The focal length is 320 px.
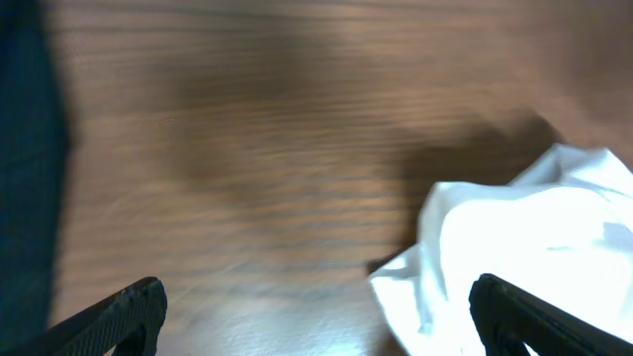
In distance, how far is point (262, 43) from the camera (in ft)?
0.74

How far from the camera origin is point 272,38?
0.23 metres

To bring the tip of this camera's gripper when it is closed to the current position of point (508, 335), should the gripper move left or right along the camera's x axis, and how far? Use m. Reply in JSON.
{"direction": "right", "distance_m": 0.049}

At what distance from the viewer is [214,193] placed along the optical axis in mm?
215

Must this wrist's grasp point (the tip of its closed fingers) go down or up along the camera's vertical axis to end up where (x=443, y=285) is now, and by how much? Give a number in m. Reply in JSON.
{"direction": "down", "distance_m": 0.026}

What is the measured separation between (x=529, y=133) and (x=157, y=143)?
0.907 feet

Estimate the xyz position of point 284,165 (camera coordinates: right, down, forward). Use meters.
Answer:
(-0.024, -0.009, 0.223)

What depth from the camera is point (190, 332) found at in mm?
207

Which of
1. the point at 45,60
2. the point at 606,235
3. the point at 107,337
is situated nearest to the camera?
the point at 107,337

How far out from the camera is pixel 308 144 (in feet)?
0.74

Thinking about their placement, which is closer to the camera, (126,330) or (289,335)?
(126,330)

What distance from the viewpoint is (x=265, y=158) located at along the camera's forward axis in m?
0.22

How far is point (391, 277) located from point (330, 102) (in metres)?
0.13

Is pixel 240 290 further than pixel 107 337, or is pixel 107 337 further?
pixel 240 290

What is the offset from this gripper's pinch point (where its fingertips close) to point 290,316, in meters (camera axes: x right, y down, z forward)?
(-0.019, 0.060, 0.122)

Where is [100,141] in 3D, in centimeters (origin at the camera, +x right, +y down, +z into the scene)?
(-14.2, -2.4, 20.7)

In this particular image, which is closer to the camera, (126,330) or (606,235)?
(126,330)

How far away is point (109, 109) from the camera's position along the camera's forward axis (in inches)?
8.24

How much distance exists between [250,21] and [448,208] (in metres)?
0.18

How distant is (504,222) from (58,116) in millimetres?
275

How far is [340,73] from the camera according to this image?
23.3 cm

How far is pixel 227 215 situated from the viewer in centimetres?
21.6

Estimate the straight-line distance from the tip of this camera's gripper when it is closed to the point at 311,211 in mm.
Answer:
129

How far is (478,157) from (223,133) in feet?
0.62

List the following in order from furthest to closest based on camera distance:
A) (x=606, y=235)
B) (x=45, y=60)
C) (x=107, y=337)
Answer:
1. (x=45, y=60)
2. (x=606, y=235)
3. (x=107, y=337)

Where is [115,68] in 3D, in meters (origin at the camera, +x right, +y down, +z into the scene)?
(-0.135, -0.073, 0.211)

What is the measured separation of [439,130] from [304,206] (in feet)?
0.38
